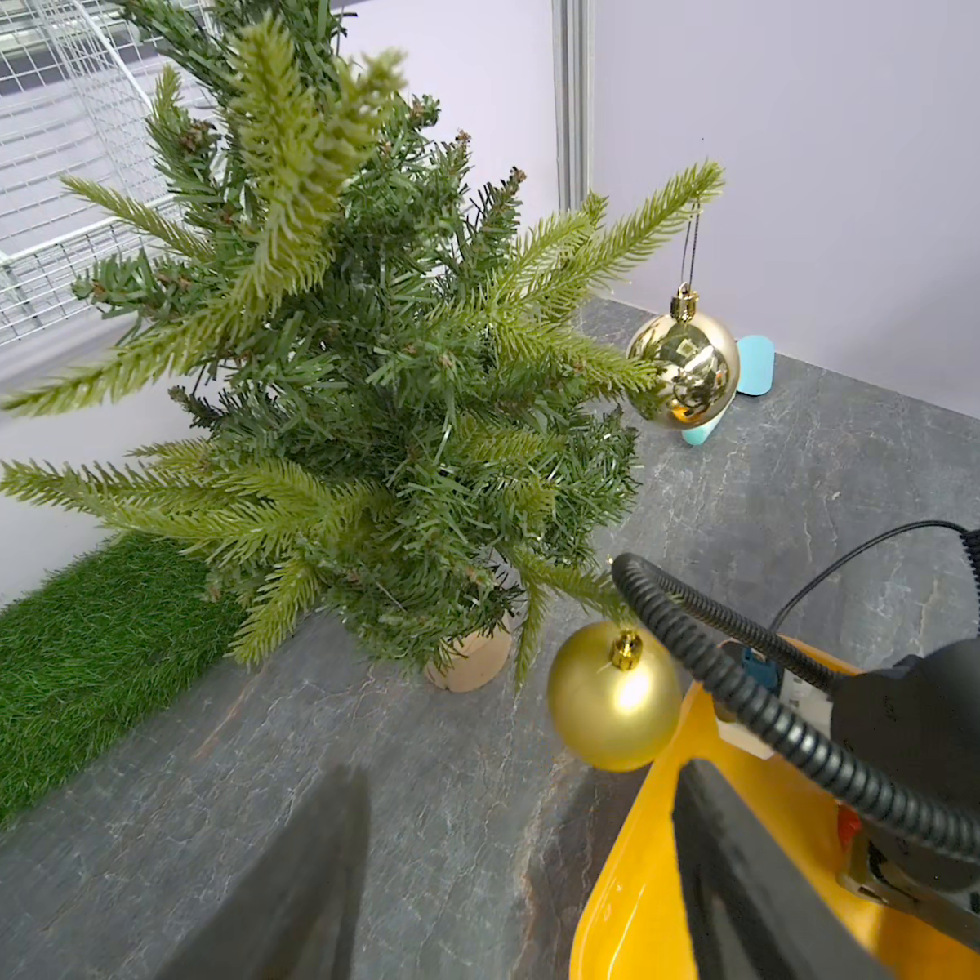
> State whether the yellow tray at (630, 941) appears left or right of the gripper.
Right for the yellow tray at (630, 941).
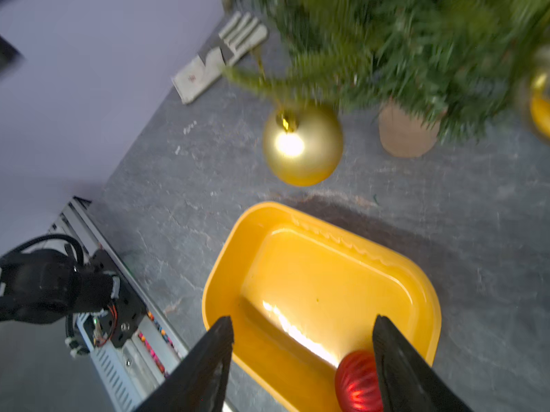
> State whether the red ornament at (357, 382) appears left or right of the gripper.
Right for the red ornament at (357, 382).
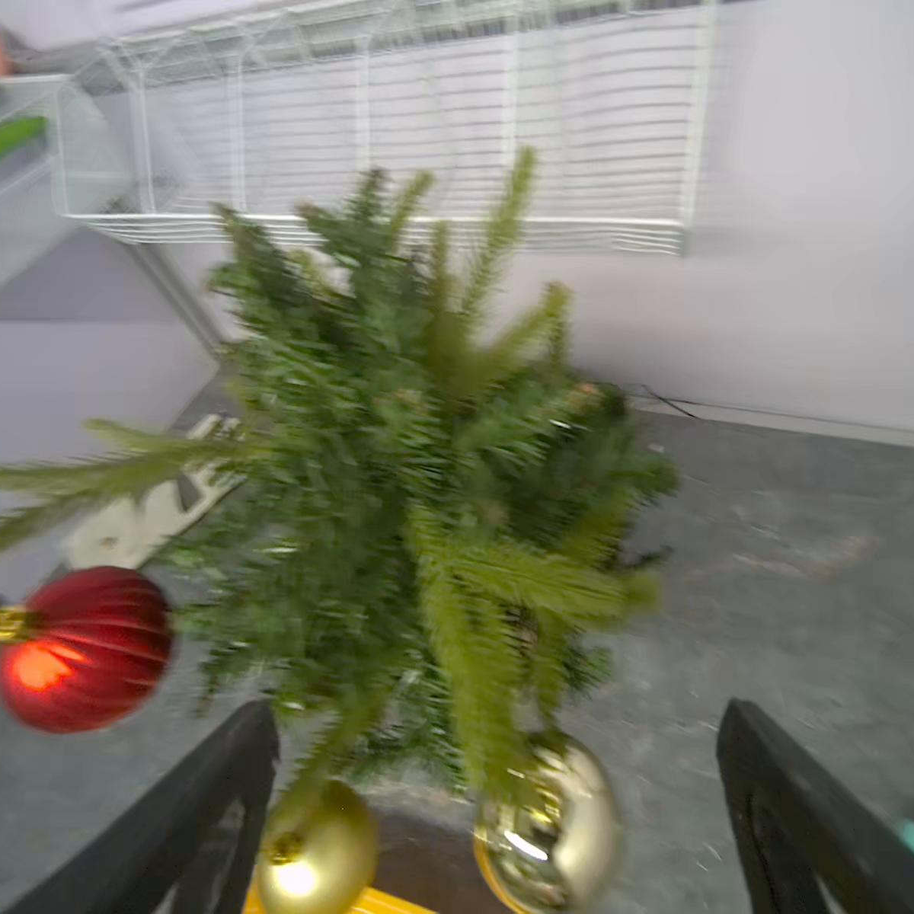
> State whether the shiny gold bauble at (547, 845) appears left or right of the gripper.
Right for the shiny gold bauble at (547, 845).
